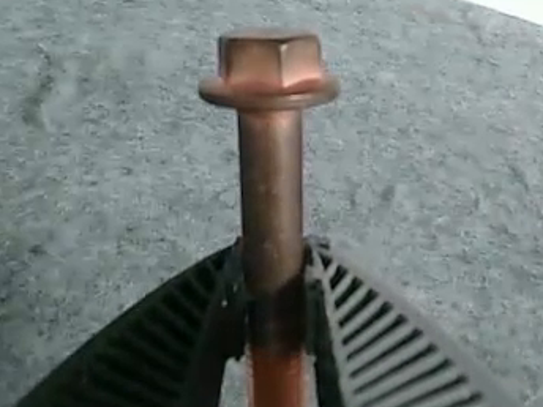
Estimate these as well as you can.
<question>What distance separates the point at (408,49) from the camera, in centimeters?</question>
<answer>39.2</answer>
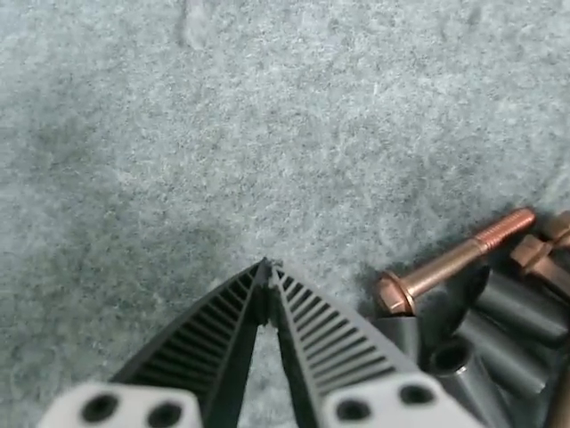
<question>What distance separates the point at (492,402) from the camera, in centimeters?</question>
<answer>13.7</answer>
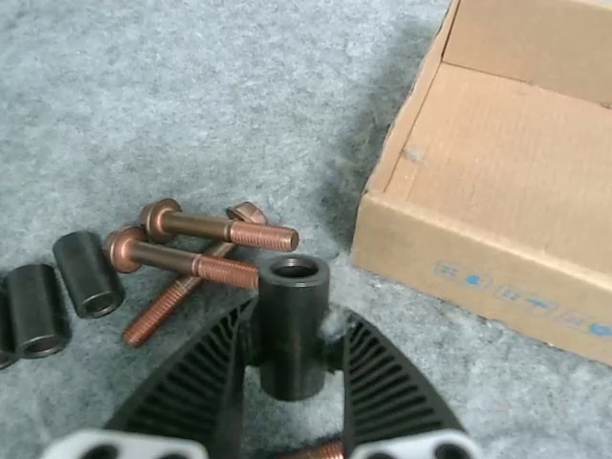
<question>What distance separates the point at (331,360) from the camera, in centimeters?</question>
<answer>11.6</answer>
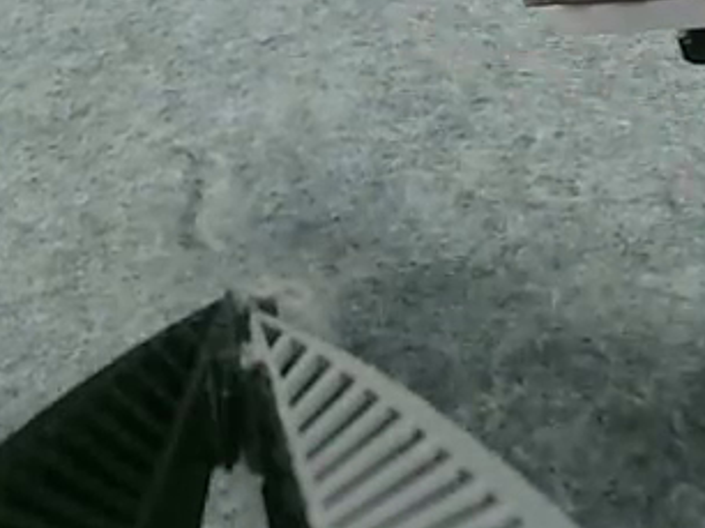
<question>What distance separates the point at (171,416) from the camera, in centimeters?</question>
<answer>11.5</answer>
